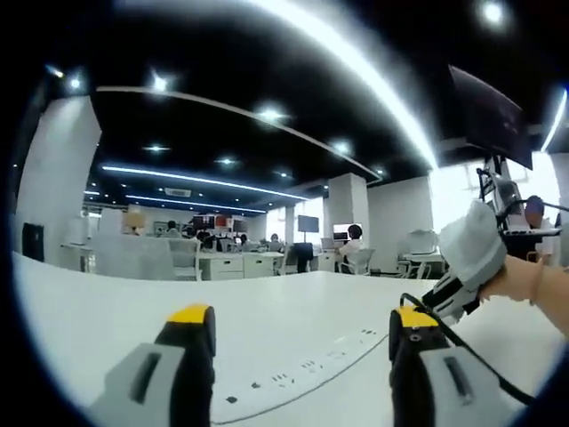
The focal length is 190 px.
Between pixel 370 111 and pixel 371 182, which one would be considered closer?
pixel 370 111

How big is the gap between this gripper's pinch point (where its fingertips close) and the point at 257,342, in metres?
0.199

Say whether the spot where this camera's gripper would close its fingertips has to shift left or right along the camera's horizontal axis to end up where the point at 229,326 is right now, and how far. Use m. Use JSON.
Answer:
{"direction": "left", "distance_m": 0.127}

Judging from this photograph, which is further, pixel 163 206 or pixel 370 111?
pixel 163 206

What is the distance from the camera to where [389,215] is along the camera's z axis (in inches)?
203.16

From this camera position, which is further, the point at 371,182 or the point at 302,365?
the point at 371,182

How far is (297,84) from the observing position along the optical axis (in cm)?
214.3

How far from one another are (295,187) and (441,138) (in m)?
4.478

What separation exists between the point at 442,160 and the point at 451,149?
0.527 metres

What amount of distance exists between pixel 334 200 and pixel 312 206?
82.17 inches

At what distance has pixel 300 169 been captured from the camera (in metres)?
4.884

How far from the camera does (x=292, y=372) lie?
0.171m

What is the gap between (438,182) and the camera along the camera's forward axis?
3.917 meters

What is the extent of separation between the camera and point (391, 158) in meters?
3.978

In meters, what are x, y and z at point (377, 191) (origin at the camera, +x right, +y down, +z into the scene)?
(2.527, -0.905, 5.586)

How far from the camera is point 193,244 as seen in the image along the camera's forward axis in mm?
1718

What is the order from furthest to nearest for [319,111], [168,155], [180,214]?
[180,214] → [168,155] → [319,111]

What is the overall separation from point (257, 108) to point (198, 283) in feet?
9.360

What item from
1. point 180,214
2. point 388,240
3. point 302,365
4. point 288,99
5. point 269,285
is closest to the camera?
point 302,365

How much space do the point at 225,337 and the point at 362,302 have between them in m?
0.347

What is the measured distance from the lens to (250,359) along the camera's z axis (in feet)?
0.639

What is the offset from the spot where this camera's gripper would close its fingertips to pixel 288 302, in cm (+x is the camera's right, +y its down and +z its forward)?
(-2.4, 17.2, 35.4)

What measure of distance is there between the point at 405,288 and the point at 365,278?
258 mm

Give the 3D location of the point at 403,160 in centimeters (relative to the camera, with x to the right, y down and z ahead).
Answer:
(260.1, -147.4, 397.2)

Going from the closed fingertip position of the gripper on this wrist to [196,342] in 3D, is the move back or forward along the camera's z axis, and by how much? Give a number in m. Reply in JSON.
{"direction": "back", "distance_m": 0.038}

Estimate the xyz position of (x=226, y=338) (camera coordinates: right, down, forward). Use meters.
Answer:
(-0.118, 0.193, 0.246)

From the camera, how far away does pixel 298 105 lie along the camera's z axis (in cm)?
256.7
